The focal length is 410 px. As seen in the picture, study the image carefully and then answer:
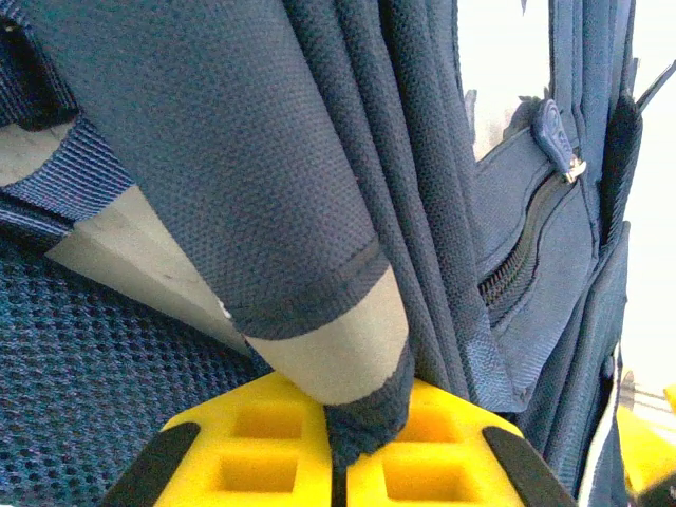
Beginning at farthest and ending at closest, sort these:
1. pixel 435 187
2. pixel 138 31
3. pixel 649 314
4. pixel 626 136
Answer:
1. pixel 649 314
2. pixel 626 136
3. pixel 435 187
4. pixel 138 31

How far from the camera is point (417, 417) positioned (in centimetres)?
7.1

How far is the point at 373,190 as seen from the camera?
76 millimetres

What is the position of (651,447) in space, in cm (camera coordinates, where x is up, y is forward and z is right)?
(-16.1, 33.7, 25.9)

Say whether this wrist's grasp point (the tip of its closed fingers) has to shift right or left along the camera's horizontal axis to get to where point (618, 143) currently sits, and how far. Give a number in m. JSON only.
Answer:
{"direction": "right", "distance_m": 0.208}

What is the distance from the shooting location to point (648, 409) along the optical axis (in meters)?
0.704

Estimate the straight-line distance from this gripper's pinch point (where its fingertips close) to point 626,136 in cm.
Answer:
31.6

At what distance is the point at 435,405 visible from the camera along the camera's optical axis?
7.0 centimetres

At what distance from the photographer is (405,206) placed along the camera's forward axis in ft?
0.282

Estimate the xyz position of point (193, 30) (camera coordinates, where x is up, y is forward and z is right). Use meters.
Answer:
(0.026, 0.048, -0.017)

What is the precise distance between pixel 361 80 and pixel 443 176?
0.104ft

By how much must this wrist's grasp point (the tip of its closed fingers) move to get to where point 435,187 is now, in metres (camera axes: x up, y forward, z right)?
(0.045, 0.001, 0.022)

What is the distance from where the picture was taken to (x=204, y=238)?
5.5cm

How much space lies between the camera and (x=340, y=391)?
6.1 centimetres

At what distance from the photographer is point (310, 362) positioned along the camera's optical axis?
5.9 cm

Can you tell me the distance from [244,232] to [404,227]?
4.2 cm

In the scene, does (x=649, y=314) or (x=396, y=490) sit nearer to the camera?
(x=396, y=490)

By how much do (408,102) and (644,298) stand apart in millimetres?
670

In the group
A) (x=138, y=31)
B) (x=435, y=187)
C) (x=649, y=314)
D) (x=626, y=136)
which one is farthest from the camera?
(x=649, y=314)

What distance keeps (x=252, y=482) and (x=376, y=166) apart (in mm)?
56

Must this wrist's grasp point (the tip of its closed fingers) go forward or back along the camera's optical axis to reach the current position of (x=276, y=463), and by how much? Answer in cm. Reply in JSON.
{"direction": "back", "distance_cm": 3.7}

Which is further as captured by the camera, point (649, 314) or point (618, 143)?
point (649, 314)

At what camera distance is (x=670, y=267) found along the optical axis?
0.533 meters

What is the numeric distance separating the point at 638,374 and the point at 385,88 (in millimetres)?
865

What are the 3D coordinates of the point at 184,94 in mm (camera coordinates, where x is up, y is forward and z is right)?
(19, 49, -18)

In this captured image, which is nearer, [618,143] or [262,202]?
[262,202]
